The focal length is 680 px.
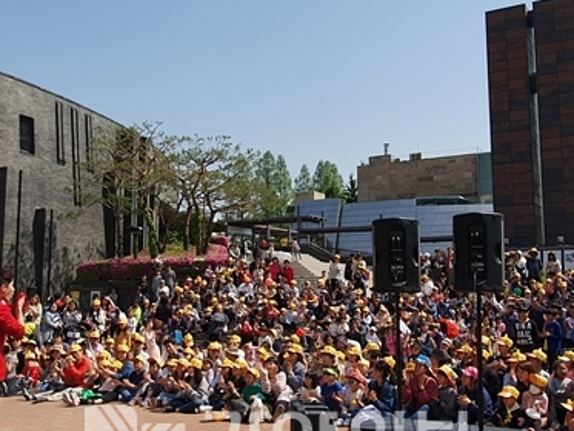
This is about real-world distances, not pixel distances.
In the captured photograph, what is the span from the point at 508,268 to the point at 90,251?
1756 centimetres

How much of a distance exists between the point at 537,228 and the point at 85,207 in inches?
708

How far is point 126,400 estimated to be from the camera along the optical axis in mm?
12052

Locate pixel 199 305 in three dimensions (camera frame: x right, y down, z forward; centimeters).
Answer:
(-238, 244, 1851)

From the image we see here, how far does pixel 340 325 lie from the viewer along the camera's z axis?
14.1 metres

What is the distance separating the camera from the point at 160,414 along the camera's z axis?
1091cm

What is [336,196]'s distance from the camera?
3037 inches

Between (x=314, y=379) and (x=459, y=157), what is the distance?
190ft

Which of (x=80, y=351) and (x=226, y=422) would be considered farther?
(x=80, y=351)

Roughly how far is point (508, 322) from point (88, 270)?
59.7ft

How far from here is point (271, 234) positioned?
122 feet

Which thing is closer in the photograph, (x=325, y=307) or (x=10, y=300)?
(x=10, y=300)

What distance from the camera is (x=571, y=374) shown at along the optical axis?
342 inches

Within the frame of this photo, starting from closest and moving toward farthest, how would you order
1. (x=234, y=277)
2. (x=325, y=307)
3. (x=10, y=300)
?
1. (x=10, y=300)
2. (x=325, y=307)
3. (x=234, y=277)

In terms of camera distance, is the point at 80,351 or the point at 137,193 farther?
the point at 137,193

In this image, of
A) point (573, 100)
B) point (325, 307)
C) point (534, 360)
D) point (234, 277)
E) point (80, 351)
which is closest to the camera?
point (534, 360)

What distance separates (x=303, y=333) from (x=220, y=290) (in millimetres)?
5484

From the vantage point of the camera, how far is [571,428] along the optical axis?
714 centimetres

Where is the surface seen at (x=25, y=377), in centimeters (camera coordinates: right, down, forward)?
(-511, 317, 1331)

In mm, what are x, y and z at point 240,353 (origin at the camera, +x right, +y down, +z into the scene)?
(-800, 2382, 11853)

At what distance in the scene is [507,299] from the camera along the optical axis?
14.1m

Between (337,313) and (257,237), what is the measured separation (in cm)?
2212

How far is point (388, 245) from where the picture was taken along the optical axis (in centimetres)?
710
